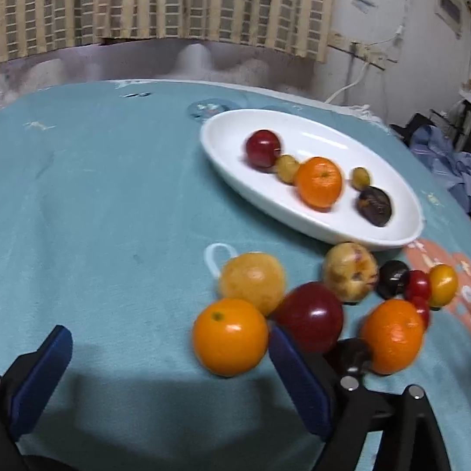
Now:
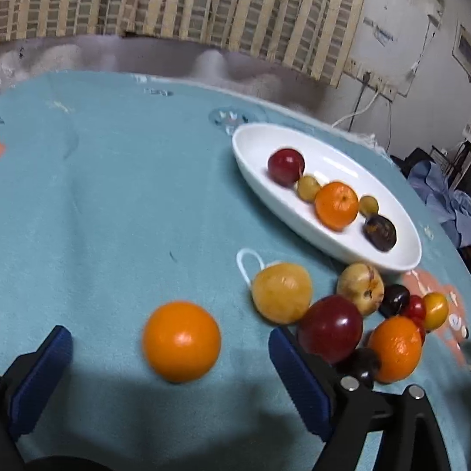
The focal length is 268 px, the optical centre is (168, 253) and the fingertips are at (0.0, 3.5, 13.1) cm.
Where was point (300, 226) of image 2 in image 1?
[275, 211]
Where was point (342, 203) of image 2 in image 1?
[323, 180]
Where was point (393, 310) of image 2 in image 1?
[391, 290]
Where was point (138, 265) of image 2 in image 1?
[102, 271]
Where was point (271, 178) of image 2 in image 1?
[249, 164]
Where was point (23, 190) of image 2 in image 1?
[2, 213]
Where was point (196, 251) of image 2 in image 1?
[162, 251]
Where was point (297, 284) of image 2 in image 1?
[262, 274]
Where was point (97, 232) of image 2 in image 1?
[66, 243]
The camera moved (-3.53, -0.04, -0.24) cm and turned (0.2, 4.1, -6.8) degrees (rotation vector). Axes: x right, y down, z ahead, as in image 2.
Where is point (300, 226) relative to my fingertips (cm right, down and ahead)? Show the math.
Same point in image 1: (275, 211)
Lens distortion: too large to triangulate
Depth by eye ≈ 18.4 cm
Right of the camera ≈ 9.9 cm
Down from the camera ≈ -2.1 cm
Offset = (right, down, depth) - fingertips = (9.9, -2.1, 18.4) - (0.0, 3.5, 13.1) = (9.9, -5.6, 5.3) cm
Is that point where the fingertips would close? no
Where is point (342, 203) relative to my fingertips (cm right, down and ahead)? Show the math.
Same point in image 1: (323, 180)
Lens distortion: too large to triangulate
Depth by eye ≈ 20.0 cm
Right of the camera ≈ 15.5 cm
Down from the camera ≈ -4.5 cm
Offset = (right, down, depth) - fingertips = (15.5, -4.5, 20.0) - (0.0, 3.5, 13.1) = (15.5, -8.0, 6.9) cm
Is that point where the fingertips would close? no
